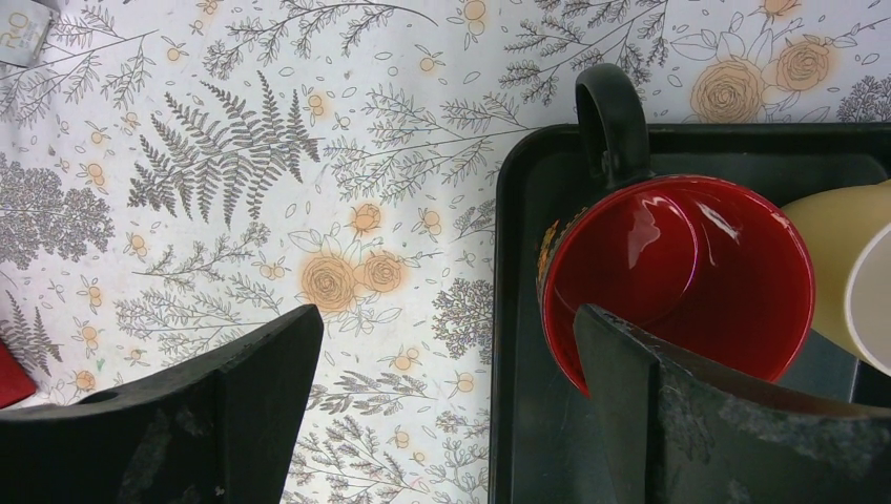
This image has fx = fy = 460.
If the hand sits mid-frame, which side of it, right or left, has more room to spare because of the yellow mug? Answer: Left
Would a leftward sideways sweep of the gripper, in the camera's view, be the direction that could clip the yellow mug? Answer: No
